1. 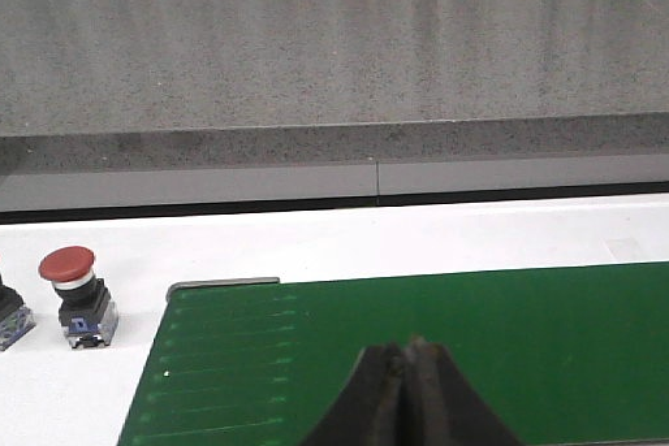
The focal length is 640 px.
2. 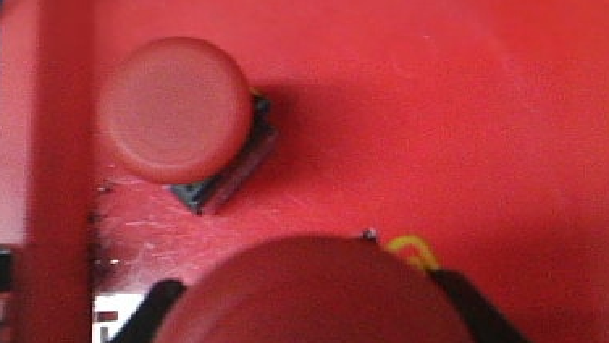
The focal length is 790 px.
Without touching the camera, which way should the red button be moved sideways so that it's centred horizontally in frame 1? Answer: right
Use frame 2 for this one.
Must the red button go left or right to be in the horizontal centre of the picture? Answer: right
